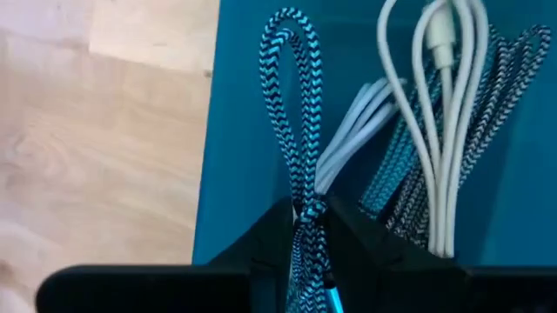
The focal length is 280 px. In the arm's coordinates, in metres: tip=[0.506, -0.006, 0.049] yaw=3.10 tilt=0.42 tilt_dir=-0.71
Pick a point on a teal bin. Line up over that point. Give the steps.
Teal bin: pixel (507, 203)
Where the gripper would land: (305, 205)
Error right in the image ≈ 0.082 m
Error up in the image ≈ -0.004 m
Image right, in the arm's axes = (cos(yaw), sin(yaw)) = (cos(3.10), sin(3.10)) = (-0.999, 0.042)
Image up, in the arm's axes = (-sin(yaw), cos(yaw)) = (-0.042, -0.999)
Move = error right × image right + error up × image up = 0.082 × (-0.999, 0.042) + (-0.004) × (-0.042, -0.999) = (-0.082, 0.007) m
New position = tip + move = (0.506, -0.006) + (-0.082, 0.007) = (0.424, 0.001) m
Length of the move = √((-0.082)² + 0.007²) = 0.082 m
Lined up before the move (within 0.02 m)? 0.082 ≥ 0.02, so no
